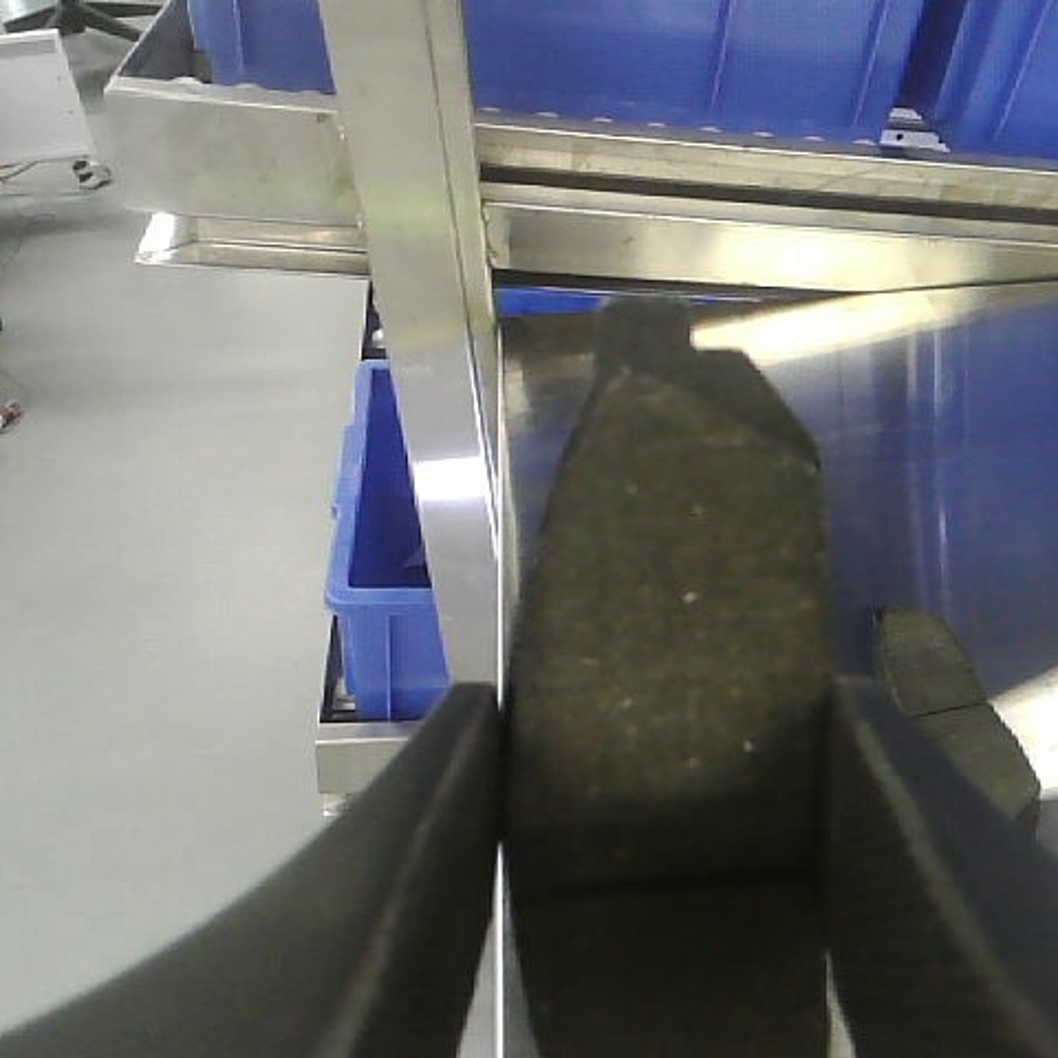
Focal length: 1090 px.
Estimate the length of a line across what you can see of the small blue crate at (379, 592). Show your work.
Physical size ≈ 26.2 cm
Endpoints: (348, 430), (403, 718)
Size in the image = √((403 - 348)² + (718 - 430)²) = 293 px
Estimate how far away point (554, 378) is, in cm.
58.7
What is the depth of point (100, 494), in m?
1.662
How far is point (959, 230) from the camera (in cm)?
65.7
